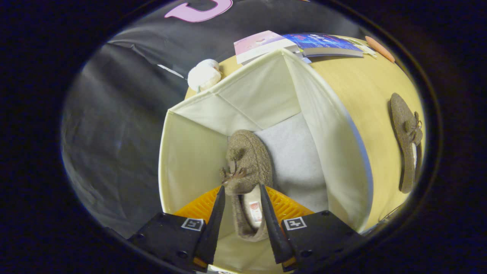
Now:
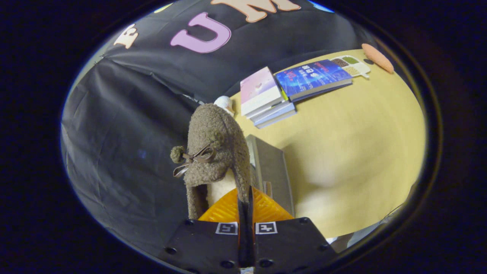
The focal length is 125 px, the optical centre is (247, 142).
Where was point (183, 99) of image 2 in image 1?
[158, 69]
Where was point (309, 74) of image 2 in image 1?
[320, 39]
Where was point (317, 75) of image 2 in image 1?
[330, 41]
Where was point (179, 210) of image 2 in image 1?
[151, 210]
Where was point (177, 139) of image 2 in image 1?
[146, 115]
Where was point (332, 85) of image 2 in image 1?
[347, 52]
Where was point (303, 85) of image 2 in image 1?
[318, 43]
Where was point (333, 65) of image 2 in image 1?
[342, 40]
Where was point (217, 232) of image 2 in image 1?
on the gripper
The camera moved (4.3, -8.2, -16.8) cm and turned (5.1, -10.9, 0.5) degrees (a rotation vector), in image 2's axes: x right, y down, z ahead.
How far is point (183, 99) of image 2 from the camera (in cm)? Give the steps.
In image 1: (158, 69)
Lens distortion: too large to triangulate
Depth by eye ~ 79.5 cm
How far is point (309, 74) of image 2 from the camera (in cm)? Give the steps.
In image 1: (320, 39)
Lens distortion: too large to triangulate
Depth by eye ~ 35.0 cm
